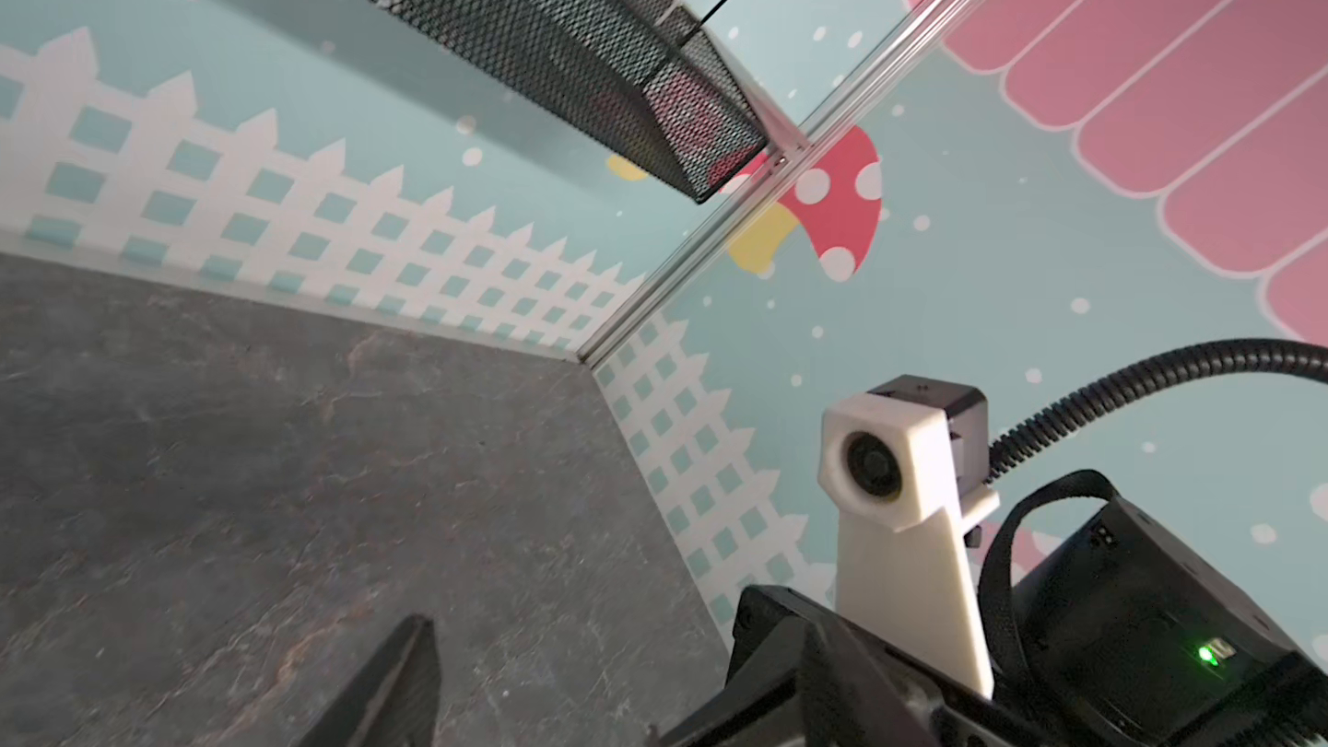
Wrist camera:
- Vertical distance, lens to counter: 42.7 cm
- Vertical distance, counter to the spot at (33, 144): 5.9 cm
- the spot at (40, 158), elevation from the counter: 4.9 cm
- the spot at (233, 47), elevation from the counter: 18.6 cm
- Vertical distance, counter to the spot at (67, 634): 0.0 cm
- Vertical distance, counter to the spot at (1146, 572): 41.9 cm
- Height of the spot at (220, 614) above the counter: 0.0 cm
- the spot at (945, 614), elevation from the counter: 37.2 cm
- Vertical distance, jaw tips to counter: 36.0 cm
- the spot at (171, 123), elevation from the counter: 11.1 cm
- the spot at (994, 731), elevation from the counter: 36.6 cm
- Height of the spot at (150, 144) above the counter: 8.9 cm
